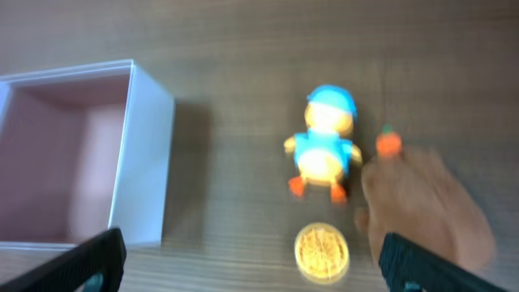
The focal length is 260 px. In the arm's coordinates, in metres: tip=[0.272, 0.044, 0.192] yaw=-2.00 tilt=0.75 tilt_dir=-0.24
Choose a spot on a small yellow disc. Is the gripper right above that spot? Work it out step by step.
Small yellow disc: at (321, 246)
Going straight down, the gripper lands at: (290, 233)
Offset right in the picture ≈ 0.031 m
Offset up in the picture ≈ -0.011 m
Picture right, in the arm's axes = (cos(yaw), sin(yaw)) = (cos(-2.00), sin(-2.00)) = (-0.416, -0.909)
Picture up, in the arm's axes = (-sin(yaw), cos(yaw)) = (0.909, -0.416)
Move = offset right * picture right + offset up * picture up = 0.031 * (-0.416, -0.909) + (-0.011) * (0.909, -0.416) = (-0.023, -0.024) m
New position = tip + move = (0.272, 0.044) + (-0.023, -0.024) = (0.249, 0.020) m
Length of the move = sqrt((-0.023)^2 + (-0.024)^2) = 0.033 m
Lined up (within 0.02 m)? 0.033 >= 0.02, so no
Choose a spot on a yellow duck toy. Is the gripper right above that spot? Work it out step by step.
Yellow duck toy: at (323, 151)
Going straight down, the gripper lands at: (290, 233)
Offset right in the picture ≈ 0.037 m
Offset up in the picture ≈ 0.077 m
Picture right, in the arm's axes = (cos(yaw), sin(yaw)) = (cos(-2.00), sin(-2.00)) = (-0.416, -0.909)
Picture up, in the arm's axes = (-sin(yaw), cos(yaw)) = (0.909, -0.416)
Move = offset right * picture right + offset up * picture up = 0.037 * (-0.416, -0.909) + 0.077 * (0.909, -0.416) = (0.055, -0.066) m
New position = tip + move = (0.272, 0.044) + (0.055, -0.066) = (0.327, -0.022) m
Length of the move = sqrt(0.055^2 + (-0.066)^2) = 0.086 m
Lined up (within 0.02 m)? 0.086 >= 0.02, so no
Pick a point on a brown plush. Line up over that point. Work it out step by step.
Brown plush: at (422, 207)
Going straight down, the gripper lands at: (290, 233)
Offset right in the picture ≈ 0.107 m
Offset up in the picture ≈ 0.021 m
Picture right, in the arm's axes = (cos(yaw), sin(yaw)) = (cos(-2.00), sin(-2.00)) = (-0.416, -0.909)
Picture up, in the arm's axes = (-sin(yaw), cos(yaw)) = (0.909, -0.416)
Move = offset right * picture right + offset up * picture up = 0.107 * (-0.416, -0.909) + 0.021 * (0.909, -0.416) = (-0.025, -0.106) m
New position = tip + move = (0.272, 0.044) + (-0.025, -0.106) = (0.247, -0.062) m
Length of the move = sqrt((-0.025)^2 + (-0.106)^2) = 0.109 m
Lined up to begin with (within 0.02 m)? 0.109 >= 0.02, so no
